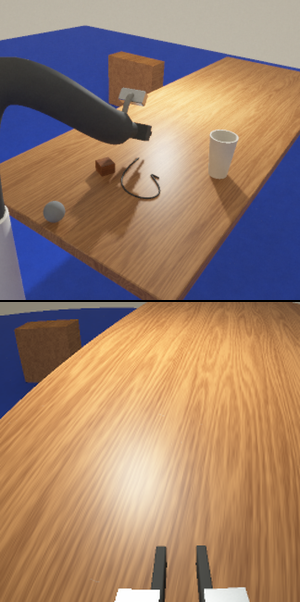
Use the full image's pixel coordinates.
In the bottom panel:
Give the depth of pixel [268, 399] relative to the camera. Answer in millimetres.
328 mm

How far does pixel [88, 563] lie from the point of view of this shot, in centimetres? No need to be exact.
18 cm

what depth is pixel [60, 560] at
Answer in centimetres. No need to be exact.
18 cm

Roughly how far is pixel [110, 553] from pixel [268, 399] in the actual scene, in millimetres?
260 mm

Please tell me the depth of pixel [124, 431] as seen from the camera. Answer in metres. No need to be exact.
0.28 m

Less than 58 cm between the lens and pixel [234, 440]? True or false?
true

